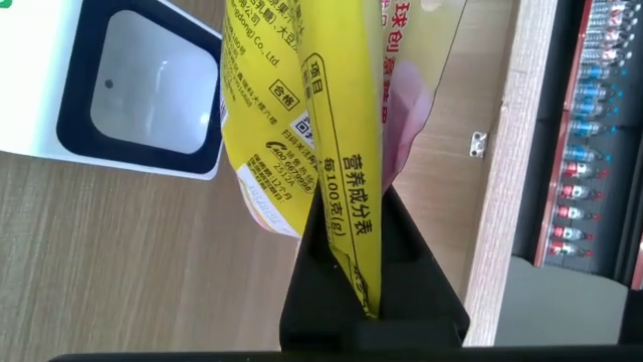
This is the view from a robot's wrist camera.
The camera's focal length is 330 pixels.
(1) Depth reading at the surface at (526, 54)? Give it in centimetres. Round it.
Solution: 21 cm
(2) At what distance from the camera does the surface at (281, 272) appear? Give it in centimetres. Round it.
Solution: 40 cm
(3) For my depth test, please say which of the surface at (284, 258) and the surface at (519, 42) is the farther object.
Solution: The surface at (284, 258)
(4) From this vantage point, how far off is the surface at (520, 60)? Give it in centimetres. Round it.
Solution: 21 cm
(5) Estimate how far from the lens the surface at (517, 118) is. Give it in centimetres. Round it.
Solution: 21 cm
